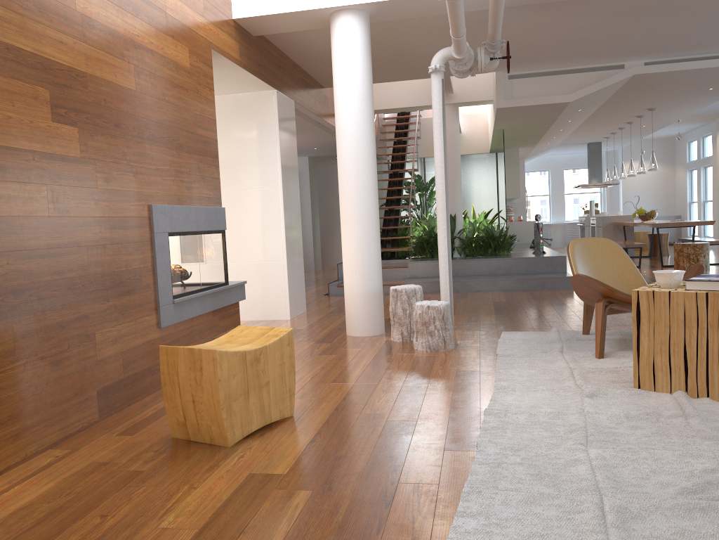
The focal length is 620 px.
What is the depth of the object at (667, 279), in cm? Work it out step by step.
Edge pixels: (653, 272), (685, 272)
Physical size ≈ 16.5 cm
Size in pixels = 685 − 653 = 32 px
Depth = focal length × physical size / size in pixels = 620 × 16.5 / 32 = 319.7 cm
